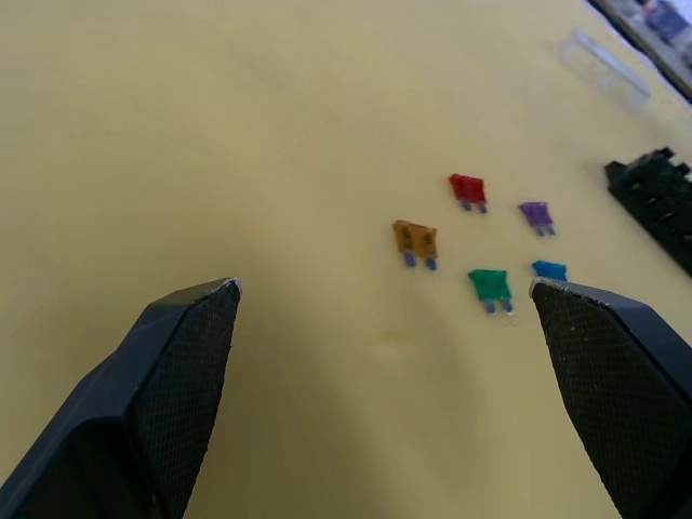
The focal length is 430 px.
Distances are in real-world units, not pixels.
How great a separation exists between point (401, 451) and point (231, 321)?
0.06m

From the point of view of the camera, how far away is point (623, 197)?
28.2 centimetres

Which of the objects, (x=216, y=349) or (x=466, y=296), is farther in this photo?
(x=466, y=296)

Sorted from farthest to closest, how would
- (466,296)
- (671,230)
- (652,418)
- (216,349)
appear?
(671,230) > (466,296) > (216,349) > (652,418)

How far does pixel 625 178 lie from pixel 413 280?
21.5cm

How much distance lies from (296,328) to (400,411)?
39 millimetres

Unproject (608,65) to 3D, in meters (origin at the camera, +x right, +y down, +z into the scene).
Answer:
(0.264, -0.193, 0.421)

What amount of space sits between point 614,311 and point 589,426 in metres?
0.02

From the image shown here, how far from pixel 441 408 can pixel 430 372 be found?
0.037ft

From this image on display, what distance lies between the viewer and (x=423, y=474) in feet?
0.38

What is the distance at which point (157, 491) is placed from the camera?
0.06 metres

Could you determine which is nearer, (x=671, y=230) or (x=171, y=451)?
(x=171, y=451)

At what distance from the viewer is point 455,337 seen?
0.15 metres

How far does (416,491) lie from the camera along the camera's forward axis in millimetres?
111

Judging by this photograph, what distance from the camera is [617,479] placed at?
7.0cm

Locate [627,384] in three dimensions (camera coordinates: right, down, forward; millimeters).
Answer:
(46, 20, 68)

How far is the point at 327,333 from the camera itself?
12.6 cm

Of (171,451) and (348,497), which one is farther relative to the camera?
(348,497)

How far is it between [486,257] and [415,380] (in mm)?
74

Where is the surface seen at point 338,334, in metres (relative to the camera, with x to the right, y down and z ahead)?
(-0.002, 0.023, 0.128)

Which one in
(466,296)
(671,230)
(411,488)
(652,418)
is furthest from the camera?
(671,230)

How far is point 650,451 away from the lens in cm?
6.3

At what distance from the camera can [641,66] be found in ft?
1.82
